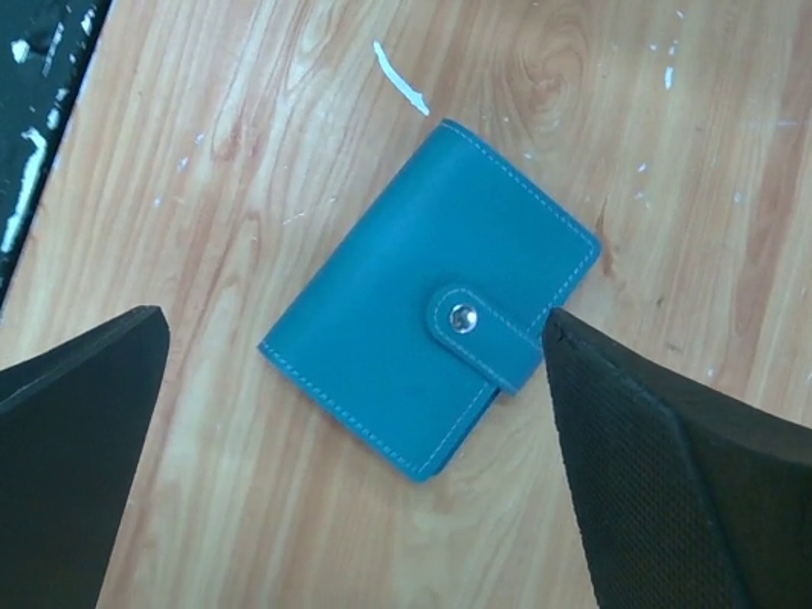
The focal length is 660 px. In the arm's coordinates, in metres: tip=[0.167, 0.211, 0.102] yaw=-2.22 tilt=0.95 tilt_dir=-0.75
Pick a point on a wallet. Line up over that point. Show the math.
Wallet: pixel (403, 338)
Going straight down, the gripper lands at: (328, 314)
Error right in the picture ≈ 0.025 m
Error up in the picture ≈ -0.008 m
Picture right, in the arm's axes = (cos(yaw), sin(yaw)) = (cos(-2.22), sin(-2.22)) = (-0.605, -0.797)
Picture up, in the arm's axes = (-sin(yaw), cos(yaw)) = (0.797, -0.605)
Move = error right * picture right + error up * picture up = 0.025 * (-0.605, -0.797) + (-0.008) * (0.797, -0.605) = (-0.022, -0.015) m
New position = tip + move = (0.167, 0.211) + (-0.022, -0.015) = (0.145, 0.196) m
Distance to move = sqrt((-0.022)^2 + (-0.015)^2) = 0.027 m
Already lined up (within 0.02 m)? 0.027 >= 0.02, so no
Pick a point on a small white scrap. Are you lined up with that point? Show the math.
Small white scrap: pixel (385, 66)
Going straight down, the gripper lands at: (328, 314)
Error right in the picture ≈ 0.022 m
Error up in the picture ≈ 0.092 m
Picture right, in the arm's axes = (cos(yaw), sin(yaw)) = (cos(-2.22), sin(-2.22)) = (-0.605, -0.797)
Picture up, in the arm's axes = (-sin(yaw), cos(yaw)) = (0.797, -0.605)
Move = error right * picture right + error up * picture up = 0.022 * (-0.605, -0.797) + 0.092 * (0.797, -0.605) = (0.060, -0.073) m
New position = tip + move = (0.167, 0.211) + (0.060, -0.073) = (0.227, 0.138) m
Distance to move = sqrt(0.060^2 + (-0.073)^2) = 0.094 m
Lined up (within 0.02 m)? 0.094 >= 0.02, so no
